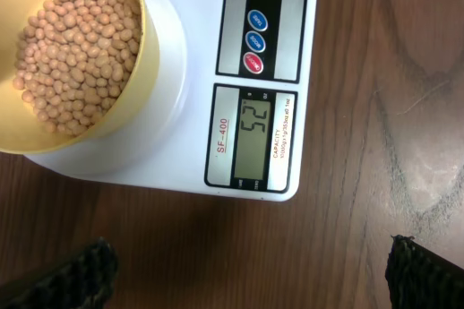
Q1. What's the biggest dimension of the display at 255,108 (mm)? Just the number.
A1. 52

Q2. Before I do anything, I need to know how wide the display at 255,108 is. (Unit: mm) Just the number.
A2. 19

